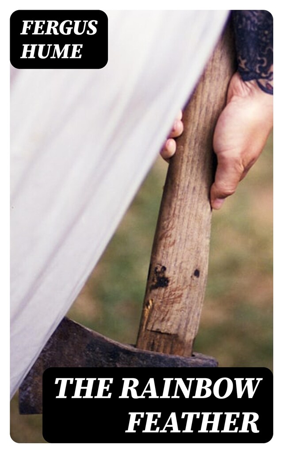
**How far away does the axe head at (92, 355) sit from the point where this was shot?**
98.2 cm

